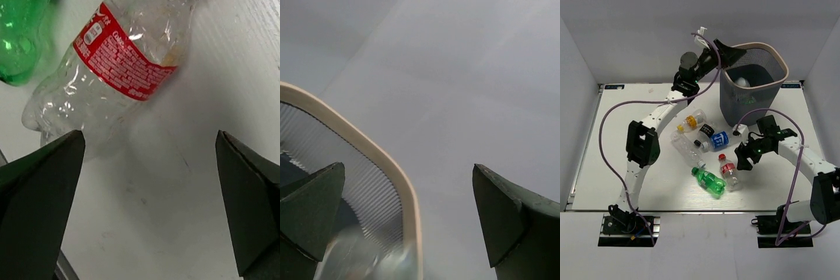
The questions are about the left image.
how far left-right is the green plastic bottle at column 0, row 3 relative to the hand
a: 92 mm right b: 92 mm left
b
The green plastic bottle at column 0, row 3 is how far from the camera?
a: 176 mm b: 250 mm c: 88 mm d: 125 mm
a
